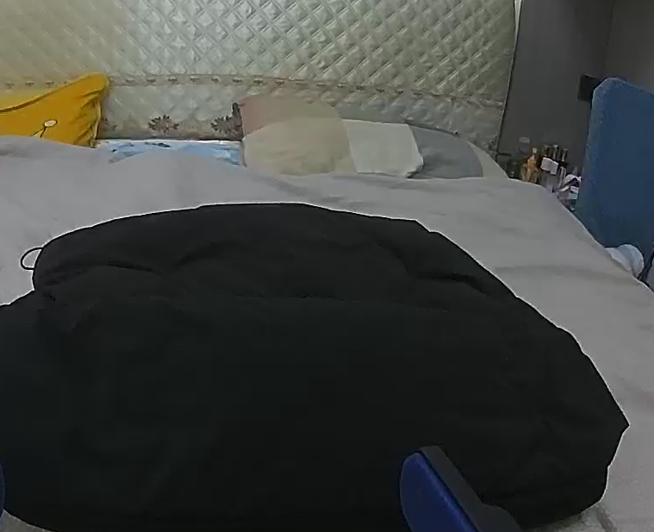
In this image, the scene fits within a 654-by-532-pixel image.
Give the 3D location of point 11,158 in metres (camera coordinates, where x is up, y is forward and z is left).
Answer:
(0.228, 0.908, 0.617)

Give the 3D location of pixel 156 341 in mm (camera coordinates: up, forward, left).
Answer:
(-50, 335, 112)

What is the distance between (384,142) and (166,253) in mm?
820

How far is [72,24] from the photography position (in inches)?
44.01

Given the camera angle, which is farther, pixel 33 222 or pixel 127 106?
pixel 127 106

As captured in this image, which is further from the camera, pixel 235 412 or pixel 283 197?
pixel 283 197

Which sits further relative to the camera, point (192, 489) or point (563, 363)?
point (563, 363)

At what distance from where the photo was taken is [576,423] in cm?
39.2

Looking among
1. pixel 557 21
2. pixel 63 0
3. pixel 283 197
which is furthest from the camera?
pixel 557 21

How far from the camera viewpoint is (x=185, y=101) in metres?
1.27

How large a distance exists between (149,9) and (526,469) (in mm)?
1257

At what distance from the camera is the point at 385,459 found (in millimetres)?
323

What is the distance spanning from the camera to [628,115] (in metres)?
1.08

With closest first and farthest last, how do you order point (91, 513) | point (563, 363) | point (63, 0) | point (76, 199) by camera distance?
point (91, 513) → point (563, 363) → point (76, 199) → point (63, 0)

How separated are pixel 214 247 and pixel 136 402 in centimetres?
17.7

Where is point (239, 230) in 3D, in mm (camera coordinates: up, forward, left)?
(32, 469, 77)

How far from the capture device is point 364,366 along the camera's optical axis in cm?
35.2

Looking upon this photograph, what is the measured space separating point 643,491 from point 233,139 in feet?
3.93

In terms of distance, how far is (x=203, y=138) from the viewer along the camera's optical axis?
1328 mm

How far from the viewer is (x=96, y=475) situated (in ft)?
0.91

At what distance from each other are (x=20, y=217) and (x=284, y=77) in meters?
0.79

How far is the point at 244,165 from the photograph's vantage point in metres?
1.11

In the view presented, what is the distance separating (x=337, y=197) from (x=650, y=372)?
614mm
